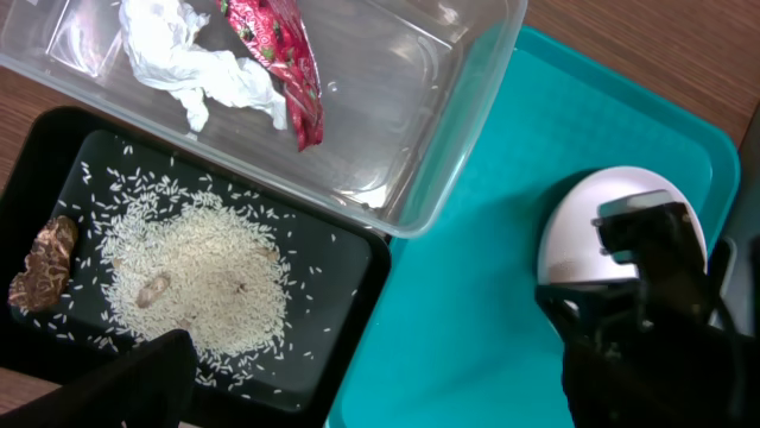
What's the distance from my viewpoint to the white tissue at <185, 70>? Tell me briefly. Roughly 27.0 cm from the viewpoint.
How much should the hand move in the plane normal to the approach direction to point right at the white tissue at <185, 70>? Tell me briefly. It's 13.8 cm left and 4.5 cm up.
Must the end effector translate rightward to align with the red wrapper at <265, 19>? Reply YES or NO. NO
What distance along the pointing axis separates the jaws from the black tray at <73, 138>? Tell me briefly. 21.7 cm ahead.
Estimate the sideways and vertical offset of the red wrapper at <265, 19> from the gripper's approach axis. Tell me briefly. The gripper should go 8.6 cm left and 7.7 cm up.
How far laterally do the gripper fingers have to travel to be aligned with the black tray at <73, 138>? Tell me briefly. 23.7 cm left or so.
